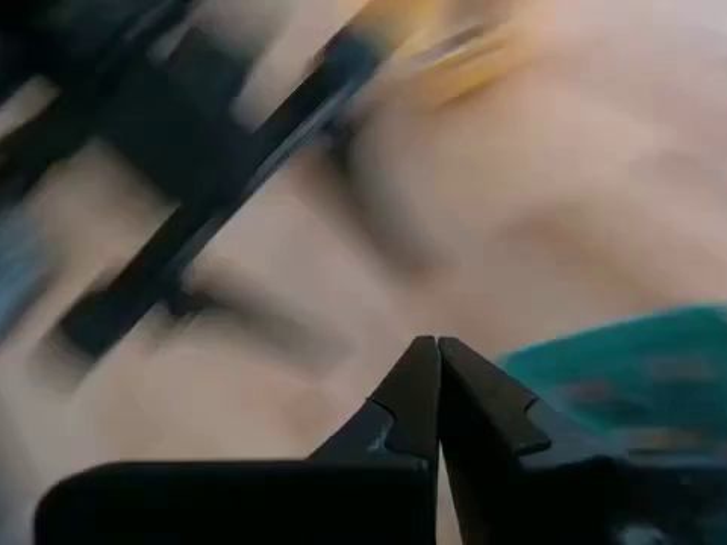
Could you check if the spot at (579, 35) is closer to the camera than 0.6 meters? Return a boolean. Answer: True
Given the spot at (58, 65) and the spot at (497, 126), return the one farther from the camera. Answer: The spot at (497, 126)
Tell me if the spot at (720, 38) is nearer to the camera than 0.2 meters. Return a boolean. Answer: False
I need to know: is the spot at (558, 100) over 0.7 meters from the camera? Return a boolean. Answer: False
How far off is the spot at (670, 288) from the spot at (58, 65)? Round it. Answer: About 0.34 meters
In this picture, how far from the camera is the spot at (670, 288)? Round it. Answer: About 0.30 meters
Checking: how far is the spot at (614, 411) from my camera right now? Round it. Answer: About 0.28 meters
